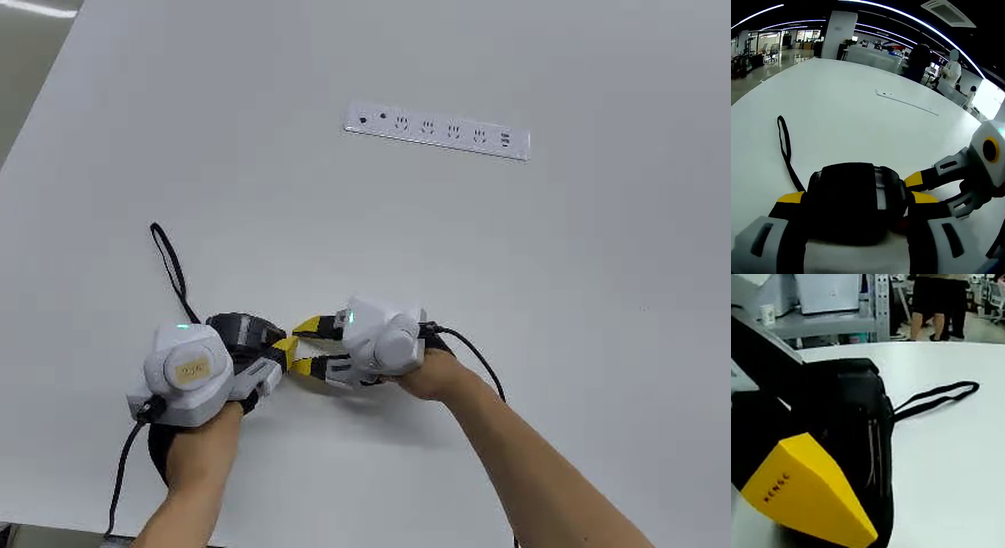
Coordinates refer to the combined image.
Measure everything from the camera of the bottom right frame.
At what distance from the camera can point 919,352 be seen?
16.94 inches

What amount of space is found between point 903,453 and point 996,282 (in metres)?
5.32

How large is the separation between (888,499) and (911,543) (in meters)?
0.04

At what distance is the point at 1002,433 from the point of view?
219 mm

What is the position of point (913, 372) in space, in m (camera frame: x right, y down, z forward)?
(0.060, -0.051, 0.351)

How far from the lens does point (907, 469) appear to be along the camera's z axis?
0.19m

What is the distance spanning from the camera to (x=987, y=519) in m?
0.14

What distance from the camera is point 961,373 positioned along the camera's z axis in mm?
343

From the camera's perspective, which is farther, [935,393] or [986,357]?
[986,357]

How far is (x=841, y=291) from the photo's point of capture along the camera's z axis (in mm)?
1040

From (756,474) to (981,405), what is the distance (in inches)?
9.57

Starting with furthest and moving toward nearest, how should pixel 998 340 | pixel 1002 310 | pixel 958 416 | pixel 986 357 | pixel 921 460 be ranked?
pixel 1002 310 → pixel 998 340 → pixel 986 357 → pixel 958 416 → pixel 921 460

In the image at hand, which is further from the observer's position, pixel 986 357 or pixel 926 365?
pixel 986 357

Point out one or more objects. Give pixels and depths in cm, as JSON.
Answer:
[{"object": "case", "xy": [852, 439], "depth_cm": 10.6}]

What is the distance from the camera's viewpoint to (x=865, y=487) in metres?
0.11

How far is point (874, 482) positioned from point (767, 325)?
1.03 meters

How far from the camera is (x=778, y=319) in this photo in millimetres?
1080

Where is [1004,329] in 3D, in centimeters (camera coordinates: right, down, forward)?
(230.5, -143.0, 403.8)
